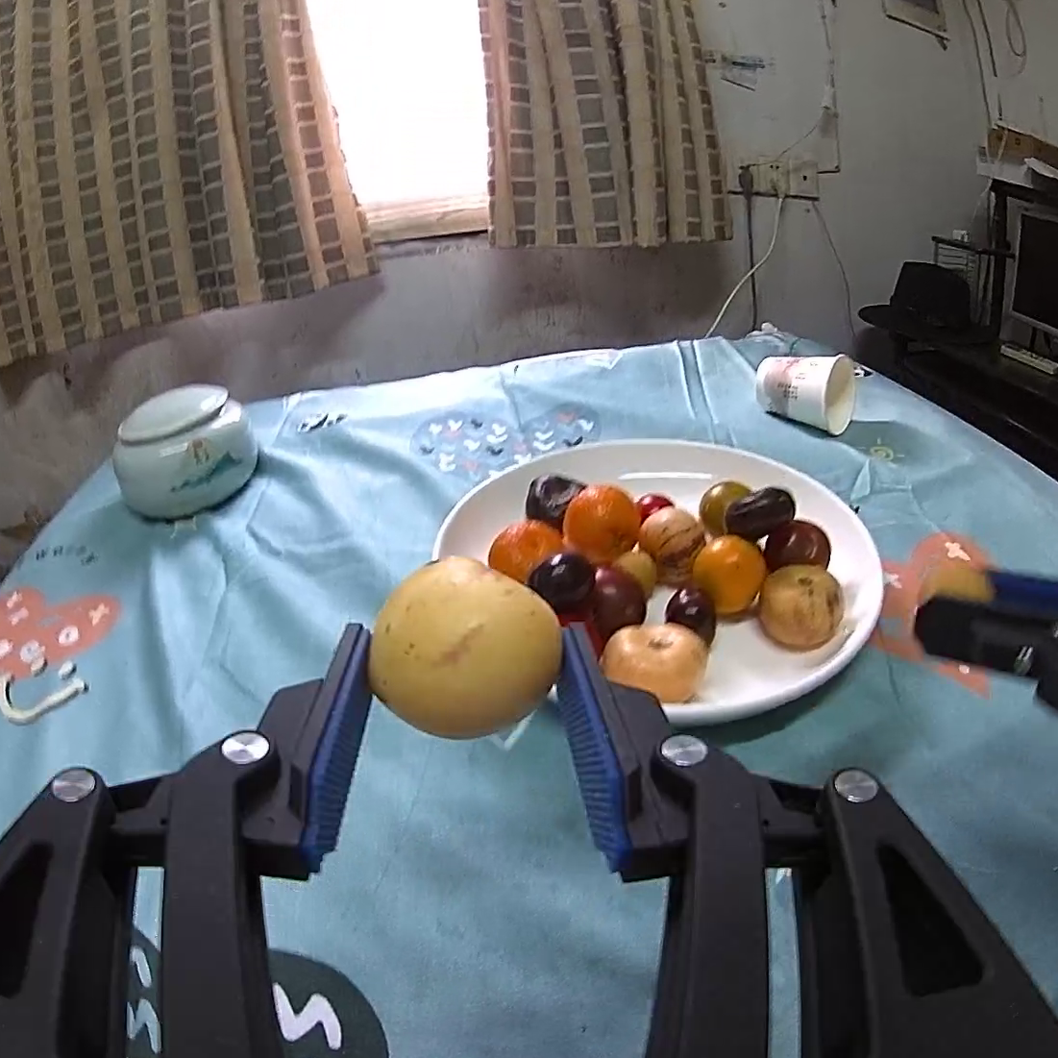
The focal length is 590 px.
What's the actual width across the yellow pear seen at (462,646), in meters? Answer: 0.036 m
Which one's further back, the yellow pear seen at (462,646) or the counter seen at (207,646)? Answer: the counter
